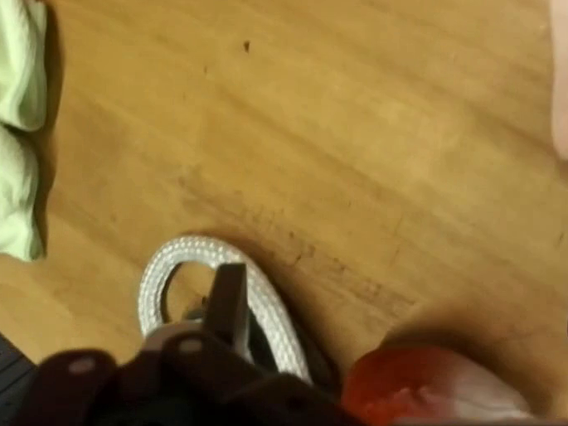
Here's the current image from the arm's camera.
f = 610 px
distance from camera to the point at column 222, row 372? 0.103 meters
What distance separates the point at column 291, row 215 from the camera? 0.294 meters
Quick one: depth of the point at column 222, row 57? 0.292 meters
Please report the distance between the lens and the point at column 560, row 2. 0.207 meters
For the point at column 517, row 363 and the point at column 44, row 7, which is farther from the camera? the point at column 44, row 7
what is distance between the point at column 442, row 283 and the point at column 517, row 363 0.044 meters
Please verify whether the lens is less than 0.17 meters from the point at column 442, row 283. no
